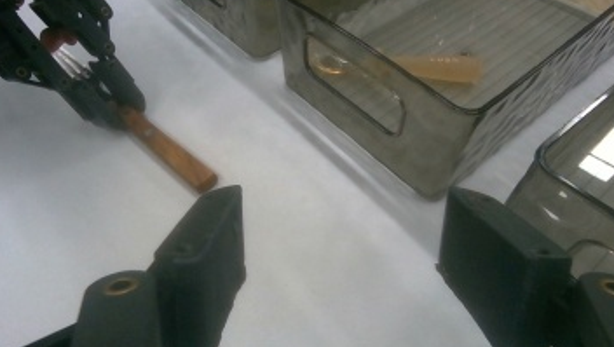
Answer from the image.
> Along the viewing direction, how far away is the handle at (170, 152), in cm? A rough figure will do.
25 cm
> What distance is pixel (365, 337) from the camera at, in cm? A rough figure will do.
19 cm
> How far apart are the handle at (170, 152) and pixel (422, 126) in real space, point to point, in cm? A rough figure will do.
16 cm
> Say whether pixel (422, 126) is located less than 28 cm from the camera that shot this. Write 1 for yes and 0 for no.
1
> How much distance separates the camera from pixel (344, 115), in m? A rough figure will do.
0.25 m
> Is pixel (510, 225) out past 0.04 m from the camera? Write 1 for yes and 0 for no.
1
